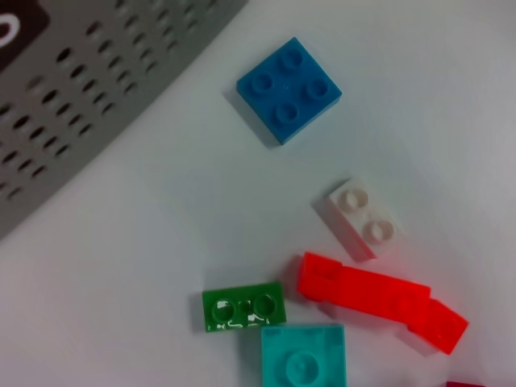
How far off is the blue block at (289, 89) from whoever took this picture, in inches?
7.8 inches
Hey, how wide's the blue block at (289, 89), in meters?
0.032 meters
